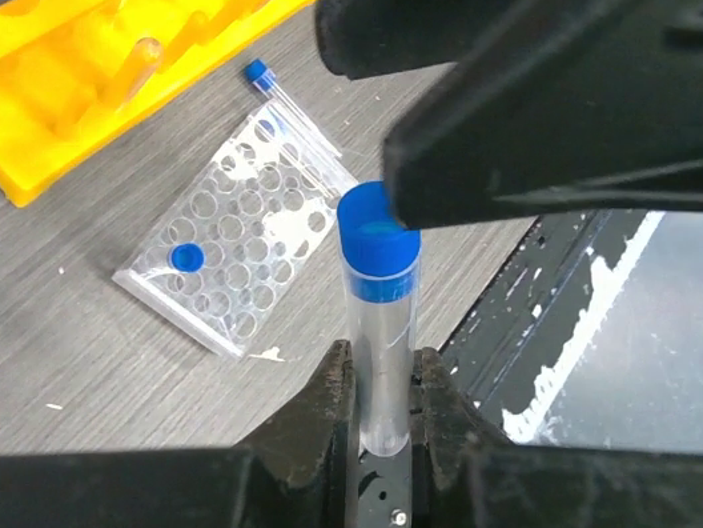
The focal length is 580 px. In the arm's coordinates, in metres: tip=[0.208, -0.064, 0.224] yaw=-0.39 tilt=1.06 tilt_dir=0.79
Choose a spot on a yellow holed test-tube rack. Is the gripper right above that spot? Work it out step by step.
Yellow holed test-tube rack: pixel (39, 74)
Going straight down, the gripper lands at: (169, 338)
Offset right in the image ≈ -0.071 m
Offset up in the image ≈ 0.130 m
Image right, in the arm's axes = (cos(yaw), sin(yaw)) = (cos(-0.39), sin(-0.39)) = (0.925, -0.380)
Image up, in the arm's axes = (-sin(yaw), cos(yaw)) = (0.380, 0.925)
Move = offset right × image right + offset up × image up = -0.071 × (0.925, -0.380) + 0.130 × (0.380, 0.925) = (-0.016, 0.147) m
Target = tip + move = (0.208, -0.064) + (-0.016, 0.147) = (0.192, 0.083) m
Distance to move = √((-0.016)² + 0.147²) = 0.148 m
Lined up (within 0.02 m)? 0.148 ≥ 0.02, so no
